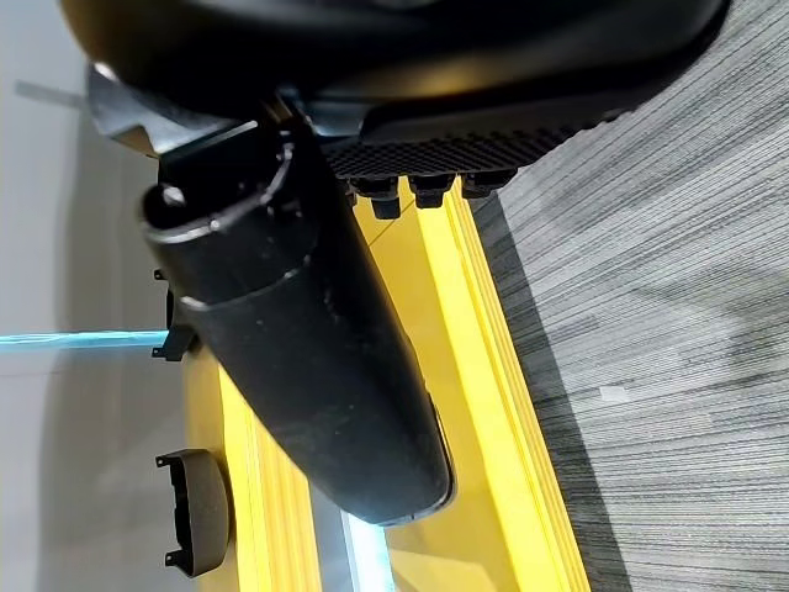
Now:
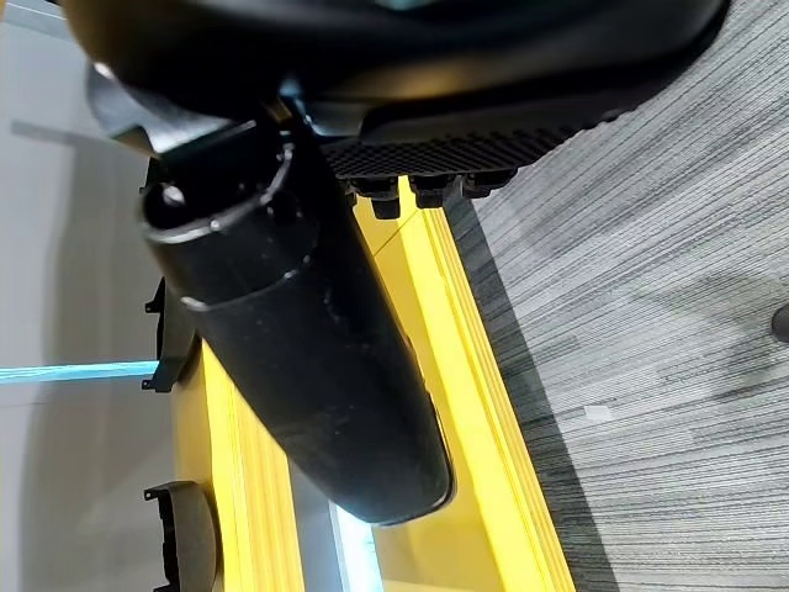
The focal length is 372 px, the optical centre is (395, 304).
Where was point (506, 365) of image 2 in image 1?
[521, 343]
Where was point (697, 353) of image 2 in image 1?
[723, 335]
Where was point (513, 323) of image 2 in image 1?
[529, 301]
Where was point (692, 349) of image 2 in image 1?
[718, 331]
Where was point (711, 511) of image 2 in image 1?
[726, 495]
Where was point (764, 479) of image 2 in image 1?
[785, 465]
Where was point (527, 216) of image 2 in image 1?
[548, 188]
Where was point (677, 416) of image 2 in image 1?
[697, 399]
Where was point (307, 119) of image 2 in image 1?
on the gripper
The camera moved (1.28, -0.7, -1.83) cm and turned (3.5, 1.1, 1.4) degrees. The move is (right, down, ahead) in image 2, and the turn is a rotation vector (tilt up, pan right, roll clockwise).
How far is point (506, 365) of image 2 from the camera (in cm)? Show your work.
Same point in image 1: (521, 343)
Lens distortion: small
Without the rotation = (521, 343) rotated by (-3.5, -1.1, -1.4) degrees = (515, 363)
Shift in x = 515 - 506 = 9 px, too small to triangulate
Depth by eye ≈ 89.7 cm
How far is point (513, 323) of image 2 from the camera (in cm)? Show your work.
Same point in image 1: (529, 301)
Lens distortion: small
Without the rotation = (529, 301) rotated by (-3.5, -1.1, -1.4) degrees = (521, 321)
Shift in x = 521 - 513 = 8 px, too small to triangulate
Depth by eye ≈ 88.8 cm
